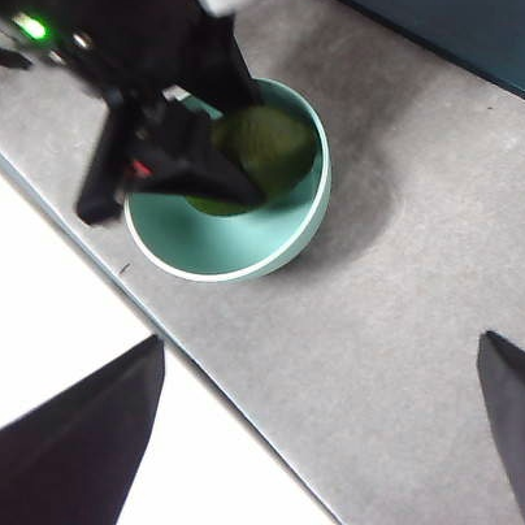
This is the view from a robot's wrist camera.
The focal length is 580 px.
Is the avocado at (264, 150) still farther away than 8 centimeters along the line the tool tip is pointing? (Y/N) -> Y
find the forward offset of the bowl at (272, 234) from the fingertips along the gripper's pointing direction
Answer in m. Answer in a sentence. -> Measured along the approach axis, the fingertips are short of the bowl at (272, 234) by 0.22 meters.
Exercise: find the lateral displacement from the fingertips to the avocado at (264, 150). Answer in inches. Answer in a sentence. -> Compared with the fingertips, the avocado at (264, 150) sits off to the side by 1 inch to the left.
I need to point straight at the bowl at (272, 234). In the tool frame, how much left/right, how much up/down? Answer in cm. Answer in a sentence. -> The gripper should go 3 centimeters to the left and 7 centimeters down.
